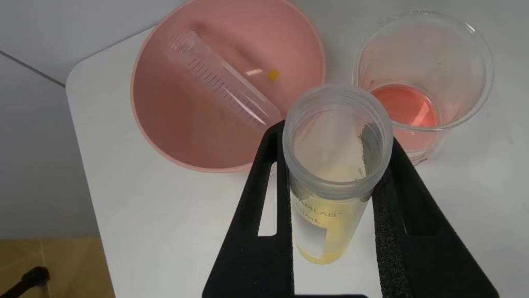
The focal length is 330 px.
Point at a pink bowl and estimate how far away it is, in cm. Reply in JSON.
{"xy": [252, 27], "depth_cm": 29.4}
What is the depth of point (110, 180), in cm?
32.0
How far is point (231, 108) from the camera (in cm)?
28.3
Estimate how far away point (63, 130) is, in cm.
44.9
